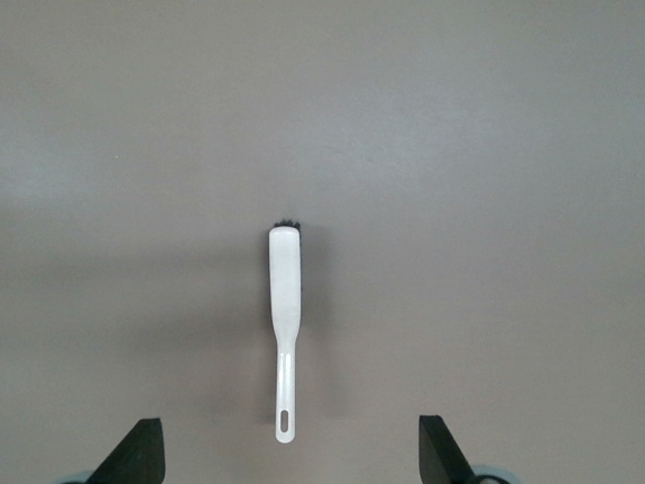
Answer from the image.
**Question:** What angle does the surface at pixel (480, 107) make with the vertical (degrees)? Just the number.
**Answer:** 90

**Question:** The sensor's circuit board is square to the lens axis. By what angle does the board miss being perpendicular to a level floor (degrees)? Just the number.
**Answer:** 82

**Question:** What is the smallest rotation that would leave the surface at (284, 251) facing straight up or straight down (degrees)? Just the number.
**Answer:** 4

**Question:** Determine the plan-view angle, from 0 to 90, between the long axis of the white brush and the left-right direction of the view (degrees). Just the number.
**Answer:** 89

